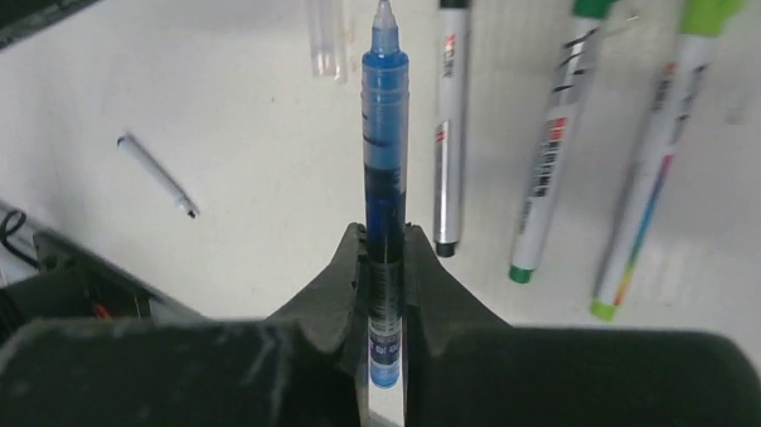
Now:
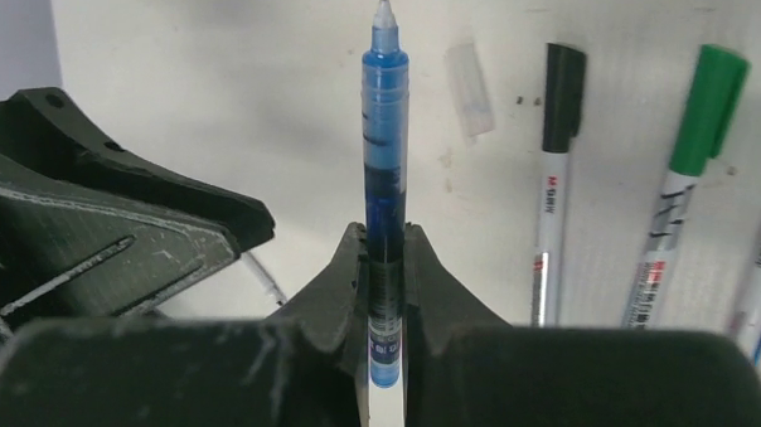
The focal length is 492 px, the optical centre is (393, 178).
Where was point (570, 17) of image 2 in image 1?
out of view
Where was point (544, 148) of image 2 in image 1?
[442, 4]
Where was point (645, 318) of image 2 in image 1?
[547, 180]
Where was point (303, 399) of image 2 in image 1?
on the gripper
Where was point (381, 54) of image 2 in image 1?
moved
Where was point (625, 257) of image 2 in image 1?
[528, 120]
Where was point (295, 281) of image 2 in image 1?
[196, 190]
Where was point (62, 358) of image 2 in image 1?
on the gripper
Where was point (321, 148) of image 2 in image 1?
[212, 34]
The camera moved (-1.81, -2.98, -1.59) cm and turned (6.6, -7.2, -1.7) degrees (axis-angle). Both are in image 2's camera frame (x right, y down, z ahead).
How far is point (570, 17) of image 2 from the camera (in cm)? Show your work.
In image 1: out of view, so can't triangulate
Estimated depth ≈ 18.8 cm
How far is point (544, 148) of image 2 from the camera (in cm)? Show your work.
In image 1: (442, 4)
Lens distortion: small
With the camera's turn undone = (442, 4) rotated by (-6.6, 7.2, 1.7) degrees = (507, 65)
Disparity in y = 65 - 148 = -83 px
Pixels from centre = 65 - 178 = -113 px
Depth = (focal length · move down - pixels from centre · move ahead) / disparity = (492 · (-2.98) - (-113) · (-1.59)) / (-83) = (-1466.16 - 179.67) / (-83) = -1645.83 / (-83) = 19.8 cm
